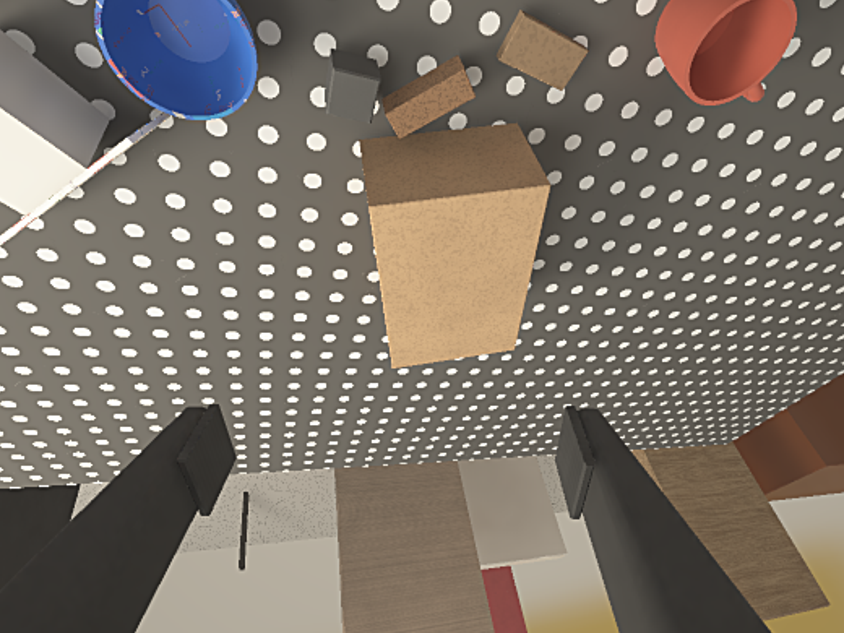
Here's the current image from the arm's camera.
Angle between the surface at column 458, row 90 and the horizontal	0 deg
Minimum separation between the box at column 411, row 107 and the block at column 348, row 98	1.0 centimeters
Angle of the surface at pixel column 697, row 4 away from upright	5 deg
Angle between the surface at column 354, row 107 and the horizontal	0 deg
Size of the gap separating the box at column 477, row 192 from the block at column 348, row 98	3.0 centimeters
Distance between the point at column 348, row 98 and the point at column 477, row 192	11.2 centimeters
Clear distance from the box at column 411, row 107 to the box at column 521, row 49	2.6 centimeters
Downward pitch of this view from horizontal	39 deg
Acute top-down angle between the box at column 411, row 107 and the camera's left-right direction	26 deg
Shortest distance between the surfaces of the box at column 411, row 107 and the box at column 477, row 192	1.1 centimeters
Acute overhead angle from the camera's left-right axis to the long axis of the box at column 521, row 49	26 deg
